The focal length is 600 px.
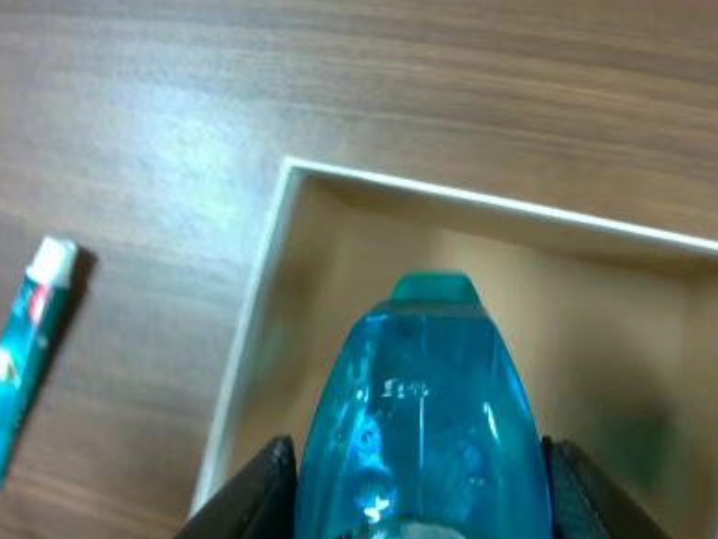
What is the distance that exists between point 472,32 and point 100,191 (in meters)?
0.24

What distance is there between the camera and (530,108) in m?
0.32

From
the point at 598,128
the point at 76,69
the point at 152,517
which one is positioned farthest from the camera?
the point at 76,69

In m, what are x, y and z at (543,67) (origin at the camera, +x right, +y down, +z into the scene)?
(0.102, -0.112, 0.320)

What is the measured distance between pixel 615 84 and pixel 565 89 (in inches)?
1.07

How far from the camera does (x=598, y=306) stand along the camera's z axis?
0.30 metres

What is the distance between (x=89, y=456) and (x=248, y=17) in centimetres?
27.0

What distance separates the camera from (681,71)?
301 mm

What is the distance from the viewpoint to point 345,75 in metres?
0.35

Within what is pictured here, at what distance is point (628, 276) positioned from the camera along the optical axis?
11.70 inches

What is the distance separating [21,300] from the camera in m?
0.36

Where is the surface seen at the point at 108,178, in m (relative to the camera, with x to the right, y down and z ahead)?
(-0.148, -0.055, 0.377)

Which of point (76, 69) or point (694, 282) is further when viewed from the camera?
point (76, 69)

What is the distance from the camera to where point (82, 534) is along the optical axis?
1.184 ft

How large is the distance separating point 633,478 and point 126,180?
328 mm

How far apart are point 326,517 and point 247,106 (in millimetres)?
314

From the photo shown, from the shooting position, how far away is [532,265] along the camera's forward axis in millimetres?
310

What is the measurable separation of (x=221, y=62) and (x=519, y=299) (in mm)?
224

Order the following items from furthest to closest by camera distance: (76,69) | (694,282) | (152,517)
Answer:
1. (76,69)
2. (152,517)
3. (694,282)

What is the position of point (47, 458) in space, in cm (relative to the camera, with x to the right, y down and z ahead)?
(-17.6, 10.7, 37.0)

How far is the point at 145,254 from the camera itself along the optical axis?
366mm

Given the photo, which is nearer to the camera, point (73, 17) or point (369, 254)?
point (369, 254)

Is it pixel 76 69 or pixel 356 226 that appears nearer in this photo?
pixel 356 226
